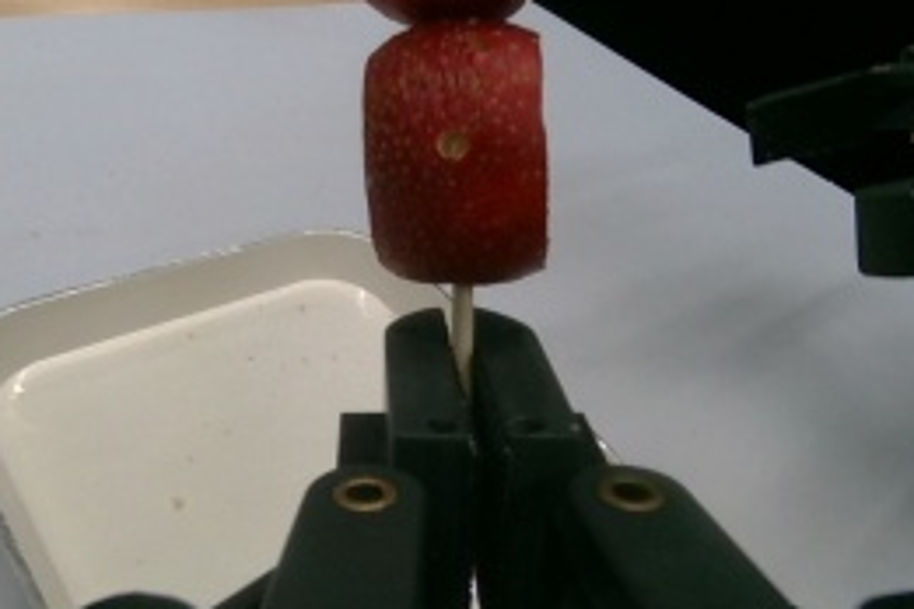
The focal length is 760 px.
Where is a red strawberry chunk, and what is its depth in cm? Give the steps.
Location: (453, 124)
Endpoints: (457, 22), (457, 281)
Size in pixels = 281 - 22 = 259 px
Physical size ~ 2.7 cm
Distance from the camera = focal length * physical size / size in pixels = 760 * 2.7 / 259 = 7.9 cm
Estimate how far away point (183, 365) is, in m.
0.231
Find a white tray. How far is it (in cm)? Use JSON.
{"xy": [148, 390], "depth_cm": 22.1}
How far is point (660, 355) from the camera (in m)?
0.292
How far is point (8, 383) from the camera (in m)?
0.211
